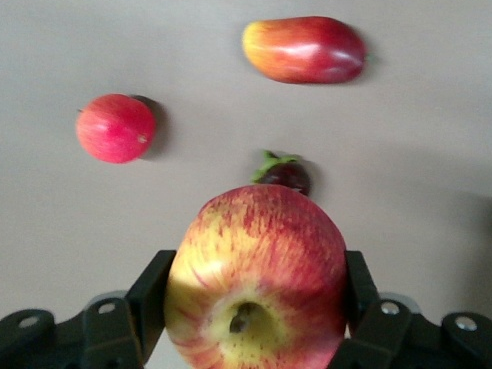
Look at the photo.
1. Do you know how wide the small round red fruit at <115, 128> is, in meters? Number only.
0.081
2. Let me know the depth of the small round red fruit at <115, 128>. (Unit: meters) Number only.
0.404
